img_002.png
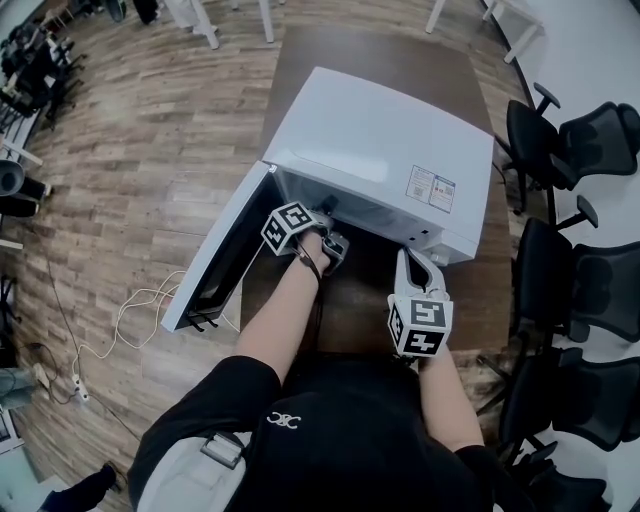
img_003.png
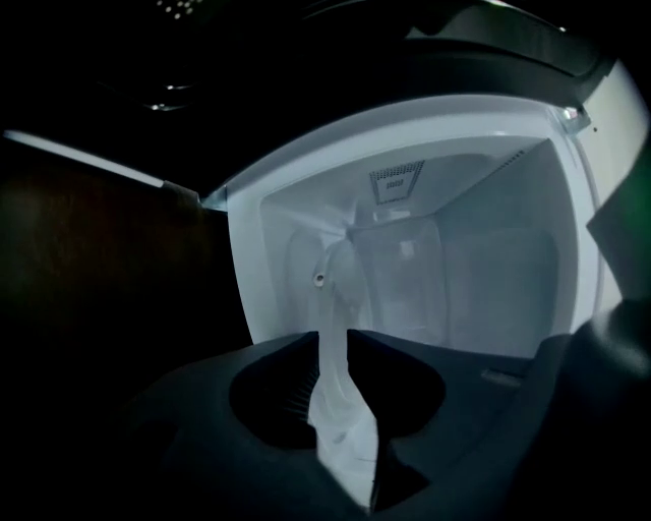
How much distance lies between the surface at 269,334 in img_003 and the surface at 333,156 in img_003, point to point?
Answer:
115 millimeters
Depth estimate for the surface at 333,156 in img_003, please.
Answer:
77 millimeters
